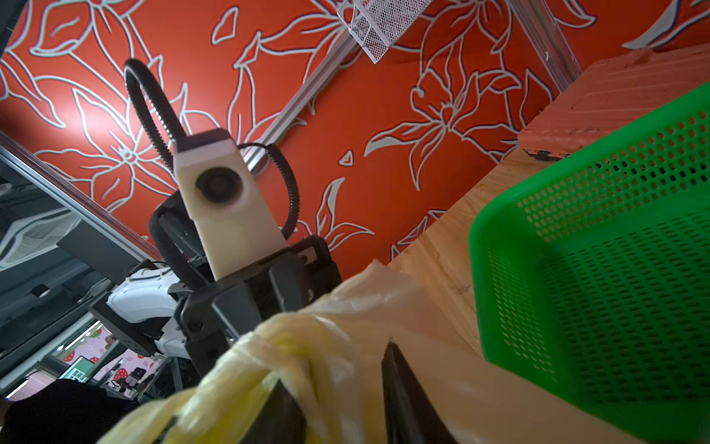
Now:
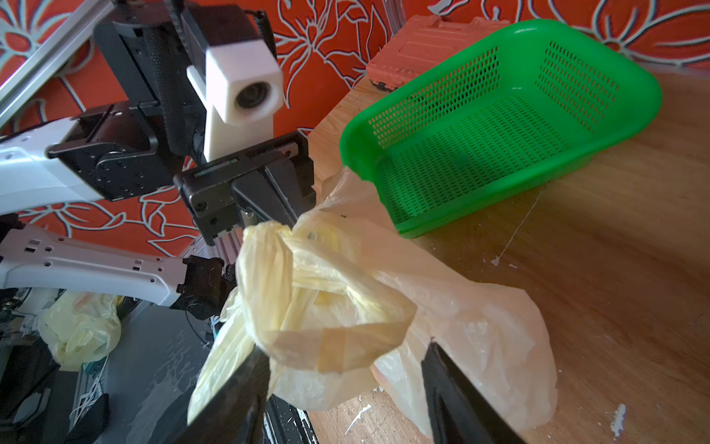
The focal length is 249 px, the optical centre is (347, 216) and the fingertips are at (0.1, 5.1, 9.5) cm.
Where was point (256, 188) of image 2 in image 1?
[237, 304]
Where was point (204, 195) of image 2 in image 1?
[194, 314]
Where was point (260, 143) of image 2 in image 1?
[279, 250]
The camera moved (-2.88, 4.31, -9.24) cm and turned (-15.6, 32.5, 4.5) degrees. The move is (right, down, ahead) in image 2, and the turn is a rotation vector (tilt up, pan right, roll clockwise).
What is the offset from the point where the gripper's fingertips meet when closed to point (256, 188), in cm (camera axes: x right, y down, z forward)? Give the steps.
Same point in image 1: (237, 304)
Lens distortion: small
With the camera's turn undone = (237, 304) rotated by (15.6, -32.5, -4.5) degrees = (11, 279)
Parallax in x = 11 - 256 = -245 px
Pixels from centre = 11 - 347 = -336 px
Depth = (focal length × move right - pixels from centre × move ahead) / parallax = (249 × (-2.88) - (-336) × (-9.24)) / (-245) = (-717.12 - 3104.64) / (-245) = -3821.76 / (-245) = 15.6 cm
Right of the camera ≈ -5.7 cm
Down from the camera ≈ -1.6 cm
From the fingertips = (right, down, depth) - fingertips = (-5.7, -1.6, 15.6) - (0.1, 5.1, 9.5) = (-5.8, -6.7, 6.1) cm
Between the fingers? no
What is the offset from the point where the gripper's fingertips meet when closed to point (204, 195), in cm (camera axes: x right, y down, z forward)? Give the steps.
Same point in image 1: (194, 314)
Lens distortion: small
With the camera's turn undone = (194, 314) rotated by (15.6, -32.5, -4.5) degrees = (-94, 314)
Parallax in x = -94 - 204 = -298 px
Pixels from centre = -94 - 347 = -441 px
Depth = (focal length × move right - pixels from centre × move ahead) / parallax = (249 × (-2.88) - (-441) × (-9.24)) / (-298) = (-717.12 - 4074.84) / (-298) = -4791.96 / (-298) = 16.1 cm
Right of the camera ≈ -9.3 cm
Down from the camera ≈ -1.2 cm
From the fingertips = (right, down, depth) - fingertips = (-9.3, -1.2, 16.1) - (0.1, 5.1, 9.5) = (-9.4, -6.3, 6.6) cm
Between the fingers? no
